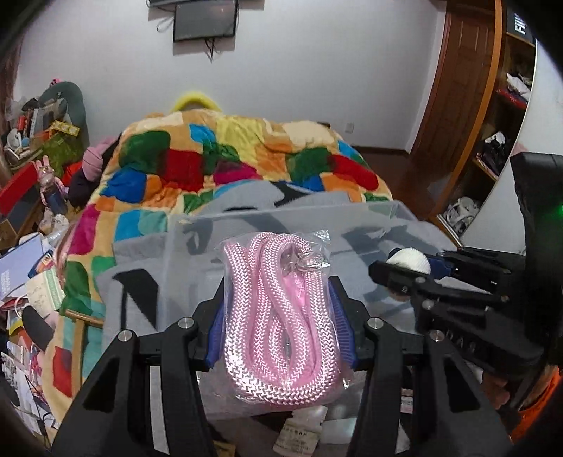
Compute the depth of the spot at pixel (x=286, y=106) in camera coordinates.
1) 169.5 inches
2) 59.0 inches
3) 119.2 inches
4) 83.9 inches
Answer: 2) 59.0 inches
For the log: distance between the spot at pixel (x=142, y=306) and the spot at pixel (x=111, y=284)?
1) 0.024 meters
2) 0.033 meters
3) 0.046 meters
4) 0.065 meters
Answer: 4) 0.065 meters
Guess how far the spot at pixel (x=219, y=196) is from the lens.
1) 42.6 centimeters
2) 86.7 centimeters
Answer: 1) 42.6 centimeters
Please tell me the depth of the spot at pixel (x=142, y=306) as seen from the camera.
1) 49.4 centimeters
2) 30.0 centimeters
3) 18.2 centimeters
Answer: 3) 18.2 centimeters
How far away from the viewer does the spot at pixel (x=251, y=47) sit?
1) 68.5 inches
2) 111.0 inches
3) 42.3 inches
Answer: 3) 42.3 inches
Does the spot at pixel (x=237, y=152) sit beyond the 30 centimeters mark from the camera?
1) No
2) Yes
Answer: 2) Yes
